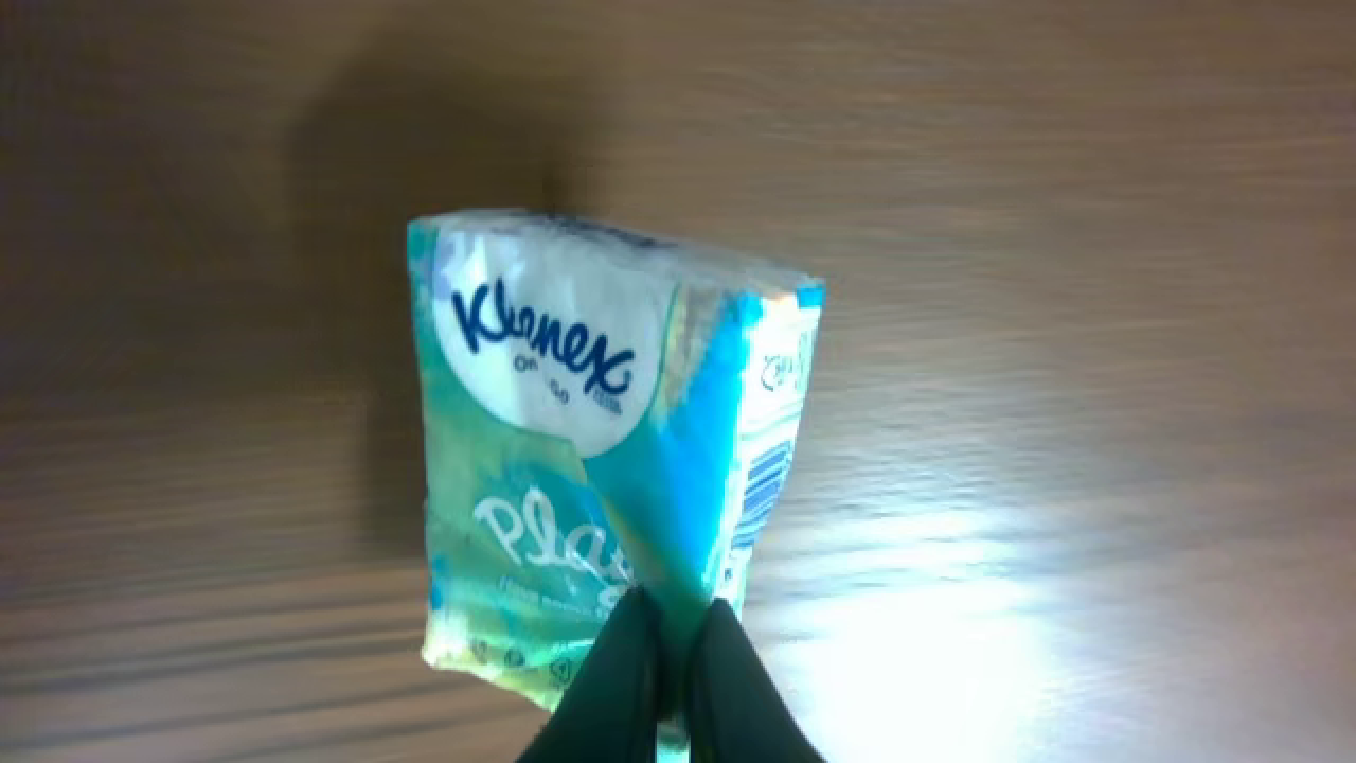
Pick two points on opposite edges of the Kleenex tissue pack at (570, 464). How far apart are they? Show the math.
Real span ~ 5.0 cm
Edges: (424, 439), (777, 501)
Span in the image = sqrt((777 - 424)**2 + (501 - 439)**2) = 358 px
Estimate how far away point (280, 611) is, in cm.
12.8
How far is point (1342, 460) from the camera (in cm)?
17.7
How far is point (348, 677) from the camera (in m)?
0.134
